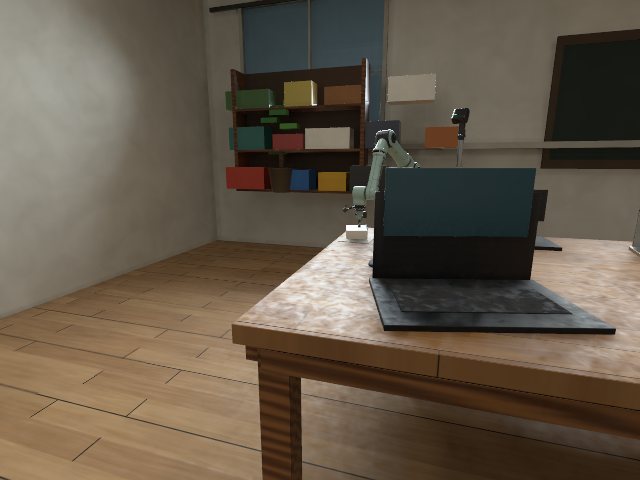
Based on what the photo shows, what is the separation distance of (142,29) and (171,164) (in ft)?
4.978

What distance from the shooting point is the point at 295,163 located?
15.420 ft

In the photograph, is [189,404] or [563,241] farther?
[563,241]

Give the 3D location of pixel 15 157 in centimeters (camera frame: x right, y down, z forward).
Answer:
(-245.3, -66.5, 286.1)

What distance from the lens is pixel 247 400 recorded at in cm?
186.2

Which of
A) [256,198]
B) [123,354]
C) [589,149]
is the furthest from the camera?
[256,198]

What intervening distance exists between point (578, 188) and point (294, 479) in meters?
4.508

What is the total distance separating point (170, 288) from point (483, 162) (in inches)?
152.10

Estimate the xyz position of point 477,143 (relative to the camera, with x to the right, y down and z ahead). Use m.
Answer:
(1.864, -1.142, 4.203)

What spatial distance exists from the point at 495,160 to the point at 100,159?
441.9cm

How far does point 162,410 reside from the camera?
5.861 ft

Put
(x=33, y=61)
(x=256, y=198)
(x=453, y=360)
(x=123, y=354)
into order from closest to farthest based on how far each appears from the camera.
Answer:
(x=453, y=360) < (x=123, y=354) < (x=33, y=61) < (x=256, y=198)

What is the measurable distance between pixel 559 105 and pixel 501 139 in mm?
646

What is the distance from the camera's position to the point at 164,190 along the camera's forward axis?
4496mm

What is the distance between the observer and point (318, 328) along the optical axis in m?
0.961

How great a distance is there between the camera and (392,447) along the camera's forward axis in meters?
1.555

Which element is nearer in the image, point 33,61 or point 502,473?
point 502,473

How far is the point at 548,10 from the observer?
3.871 metres

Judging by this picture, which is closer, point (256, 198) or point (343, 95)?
point (343, 95)

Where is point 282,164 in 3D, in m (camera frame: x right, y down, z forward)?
(-0.472, -0.949, 4.466)

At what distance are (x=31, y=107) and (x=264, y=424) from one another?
3.348m

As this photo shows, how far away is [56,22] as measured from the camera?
3.101 metres

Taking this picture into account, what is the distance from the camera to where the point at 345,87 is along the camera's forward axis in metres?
4.069
